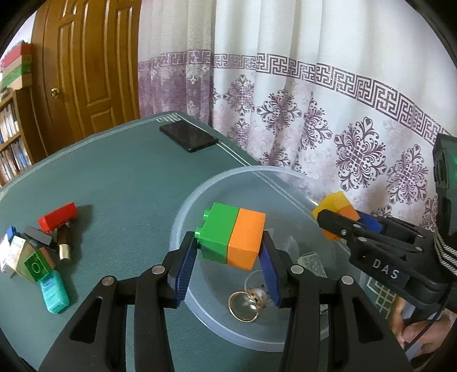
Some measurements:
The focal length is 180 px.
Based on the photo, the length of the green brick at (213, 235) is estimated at 4.0 centimetres.
